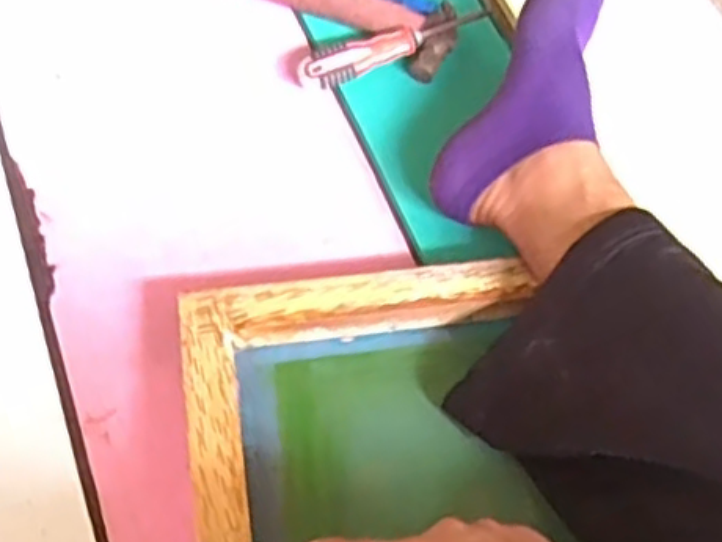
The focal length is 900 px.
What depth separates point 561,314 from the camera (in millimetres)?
592

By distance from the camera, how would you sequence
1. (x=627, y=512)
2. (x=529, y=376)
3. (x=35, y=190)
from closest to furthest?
(x=627, y=512), (x=529, y=376), (x=35, y=190)

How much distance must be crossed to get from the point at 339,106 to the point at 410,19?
9.7 cm

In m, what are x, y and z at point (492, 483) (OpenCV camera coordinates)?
(0.086, 0.140, 0.598)

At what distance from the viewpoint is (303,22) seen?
0.80m

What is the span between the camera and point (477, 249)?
2.231 feet

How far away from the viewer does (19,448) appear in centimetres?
60.1

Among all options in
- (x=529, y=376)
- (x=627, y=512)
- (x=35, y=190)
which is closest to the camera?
(x=627, y=512)

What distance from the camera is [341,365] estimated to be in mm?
651

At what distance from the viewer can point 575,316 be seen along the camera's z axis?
587 millimetres

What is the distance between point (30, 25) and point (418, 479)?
0.50 metres

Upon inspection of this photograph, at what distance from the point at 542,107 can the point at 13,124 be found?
41.4cm

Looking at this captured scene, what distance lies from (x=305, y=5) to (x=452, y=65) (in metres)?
0.14

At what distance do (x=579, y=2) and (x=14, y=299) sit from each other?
480mm

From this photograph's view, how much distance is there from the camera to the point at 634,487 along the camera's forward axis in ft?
1.76

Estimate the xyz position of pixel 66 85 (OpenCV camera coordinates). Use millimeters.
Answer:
(-243, -153, 741)

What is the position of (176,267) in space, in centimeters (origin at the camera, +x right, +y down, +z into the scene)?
(-13.9, -0.2, 67.6)

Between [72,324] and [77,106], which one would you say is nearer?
[72,324]

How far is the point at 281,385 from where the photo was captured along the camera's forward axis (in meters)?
0.64

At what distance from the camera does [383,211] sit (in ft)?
2.35

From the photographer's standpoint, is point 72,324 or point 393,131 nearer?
point 72,324

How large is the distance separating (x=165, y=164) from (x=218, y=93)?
8.4cm

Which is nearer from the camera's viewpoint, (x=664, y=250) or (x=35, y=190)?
(x=664, y=250)
